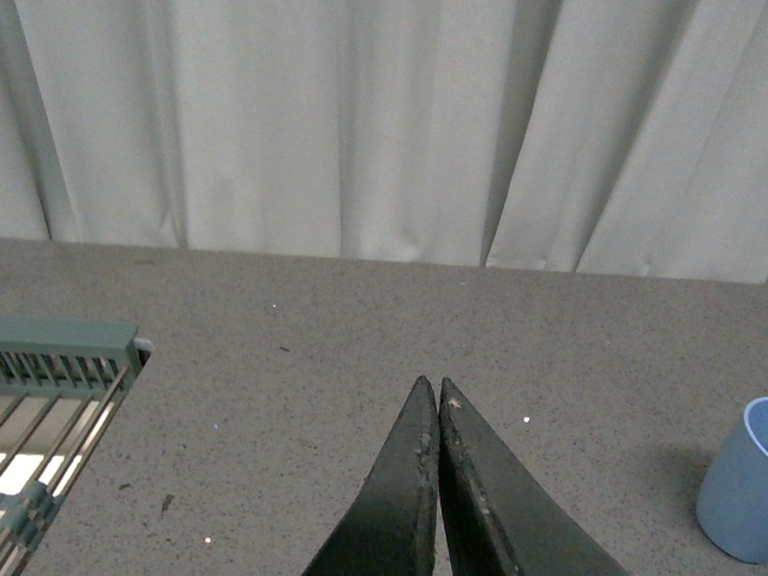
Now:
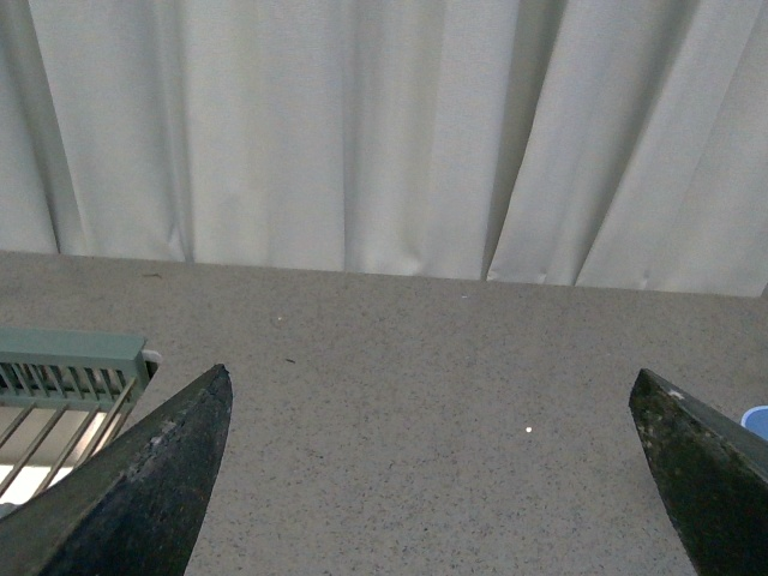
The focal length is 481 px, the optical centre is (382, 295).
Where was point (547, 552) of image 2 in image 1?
hidden
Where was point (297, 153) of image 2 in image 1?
[290, 136]
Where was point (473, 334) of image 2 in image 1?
[471, 321]
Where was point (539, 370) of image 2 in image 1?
[538, 358]
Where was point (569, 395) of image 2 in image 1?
[568, 384]
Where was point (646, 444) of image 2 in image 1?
on the gripper
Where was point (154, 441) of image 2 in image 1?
on the gripper
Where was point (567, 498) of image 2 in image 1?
[564, 489]
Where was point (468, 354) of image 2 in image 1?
[466, 342]
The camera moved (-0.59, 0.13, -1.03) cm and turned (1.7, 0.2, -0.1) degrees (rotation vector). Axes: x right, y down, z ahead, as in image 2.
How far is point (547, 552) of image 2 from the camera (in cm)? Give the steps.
In image 1: hidden, so can't triangulate
Depth by eye ≈ 35.8 cm
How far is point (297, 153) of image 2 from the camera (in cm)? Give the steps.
In image 1: (290, 136)
Lens distortion: small
With the camera's turn undone = (290, 136) rotated by (-1.7, -0.2, 0.1) degrees = (289, 151)
Disparity in x = 289 - 297 = -8 px, too small to triangulate
Depth by eye ≈ 56.6 cm
